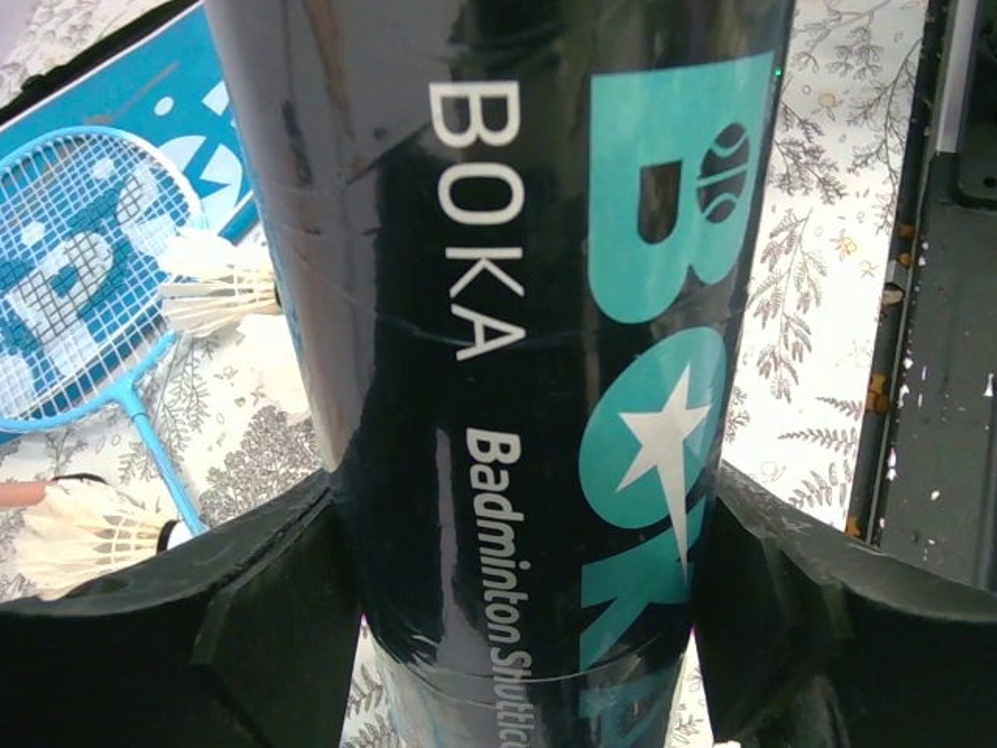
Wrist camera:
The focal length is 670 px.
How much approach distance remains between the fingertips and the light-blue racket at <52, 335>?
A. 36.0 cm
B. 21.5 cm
B.
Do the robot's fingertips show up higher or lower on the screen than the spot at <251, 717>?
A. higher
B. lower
A.
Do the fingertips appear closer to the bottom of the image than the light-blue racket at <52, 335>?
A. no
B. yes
B.
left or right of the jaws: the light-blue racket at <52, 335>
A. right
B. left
B.
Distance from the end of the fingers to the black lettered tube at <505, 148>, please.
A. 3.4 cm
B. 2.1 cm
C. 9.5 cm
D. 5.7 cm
C.
